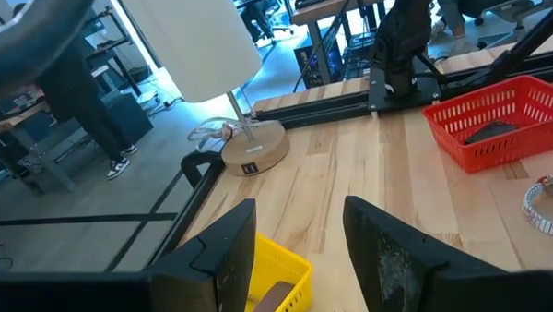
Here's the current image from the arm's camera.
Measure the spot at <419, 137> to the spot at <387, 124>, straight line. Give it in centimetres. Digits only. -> 7.4
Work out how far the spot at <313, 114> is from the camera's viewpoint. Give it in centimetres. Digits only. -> 64.5
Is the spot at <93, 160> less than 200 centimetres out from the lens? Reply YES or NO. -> NO
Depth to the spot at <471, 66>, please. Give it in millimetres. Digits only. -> 595
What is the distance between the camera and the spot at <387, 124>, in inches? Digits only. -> 21.6
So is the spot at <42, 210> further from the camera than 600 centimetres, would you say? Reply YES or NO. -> NO
